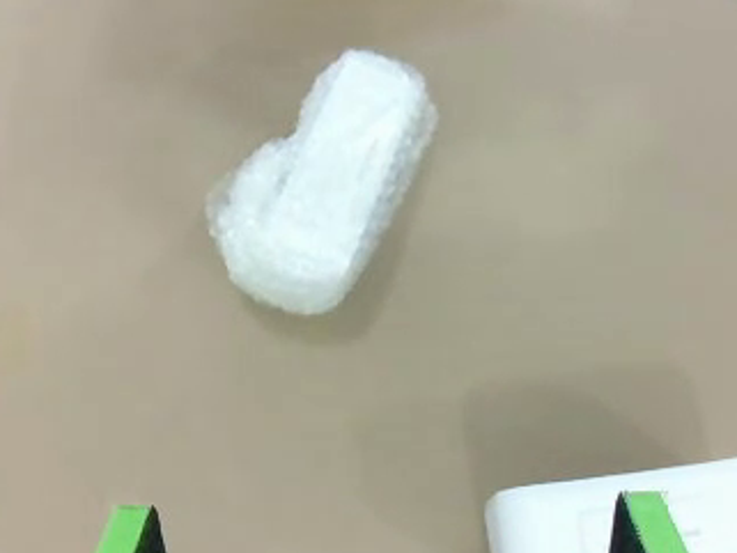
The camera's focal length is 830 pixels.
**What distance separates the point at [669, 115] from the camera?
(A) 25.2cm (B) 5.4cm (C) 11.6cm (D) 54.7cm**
D

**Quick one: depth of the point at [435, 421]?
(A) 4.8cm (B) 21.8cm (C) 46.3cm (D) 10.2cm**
C

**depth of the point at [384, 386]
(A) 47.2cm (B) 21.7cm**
A

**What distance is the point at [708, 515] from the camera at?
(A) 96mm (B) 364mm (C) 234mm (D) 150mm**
B

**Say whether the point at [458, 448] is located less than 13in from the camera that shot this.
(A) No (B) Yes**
A

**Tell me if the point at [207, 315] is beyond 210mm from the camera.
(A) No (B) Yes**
B

